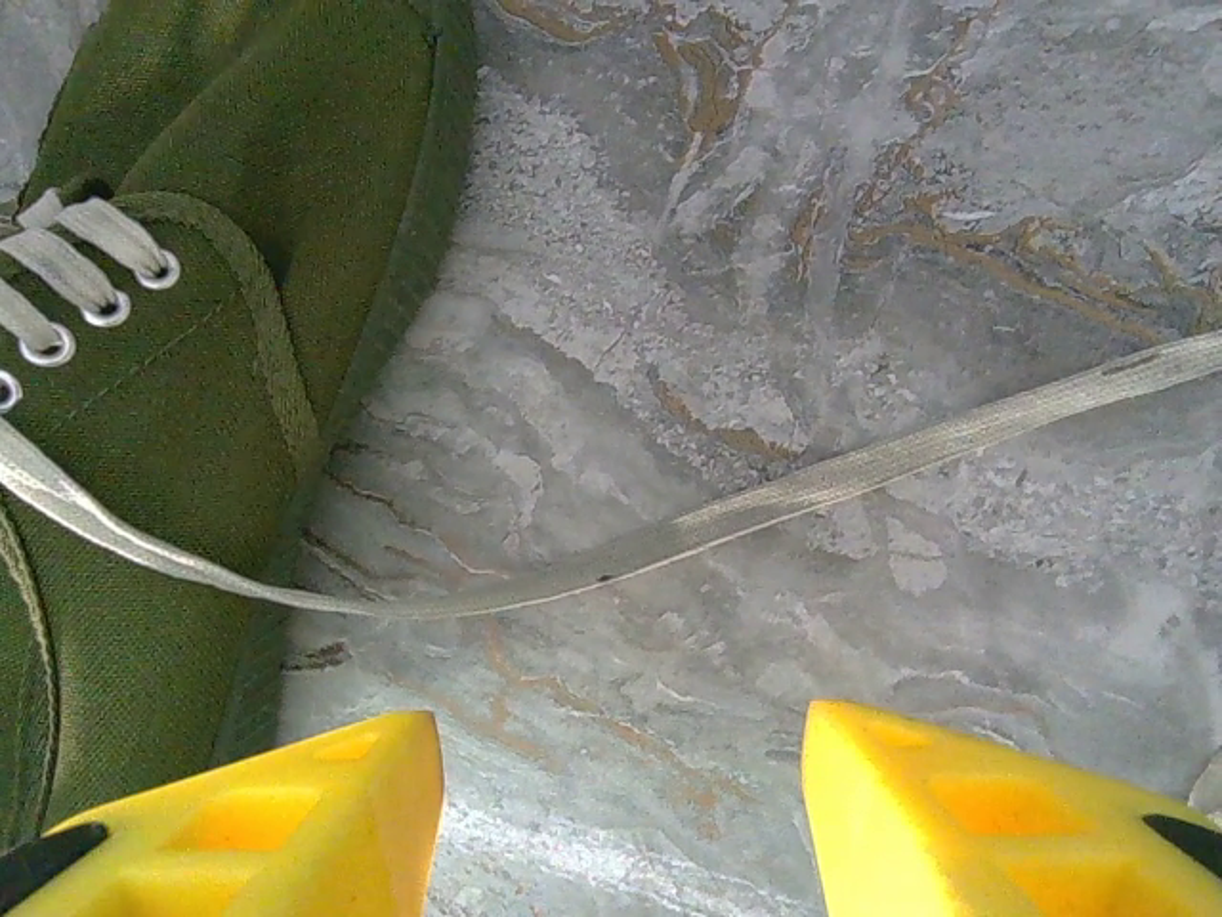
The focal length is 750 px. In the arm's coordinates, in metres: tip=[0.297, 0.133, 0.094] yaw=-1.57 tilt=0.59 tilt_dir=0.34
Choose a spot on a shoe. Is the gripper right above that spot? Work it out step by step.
Shoe: pixel (212, 287)
Going straight down, the gripper lands at: (695, 650)
Gap right in the picture ≈ -0.088 m
Gap up in the picture ≈ 0.077 m
Picture right, in the arm's axes = (cos(yaw), sin(yaw)) = (cos(-1.57), sin(-1.57)) = (0.001, -1.000)
Picture up, in the arm's axes = (-sin(yaw), cos(yaw)) = (1.000, 0.001)
Move = gap right × picture right + gap up × picture up = -0.088 × (0.001, -1.000) + 0.077 × (1.000, 0.001) = (0.077, 0.088) m
Target = tip + move = (0.297, 0.133) + (0.077, 0.088) = (0.374, 0.221) m
Length of the move = √(0.077² + 0.088²) = 0.117 m
Lined up (within 0.02 m)? 0.117 ≥ 0.02, so no
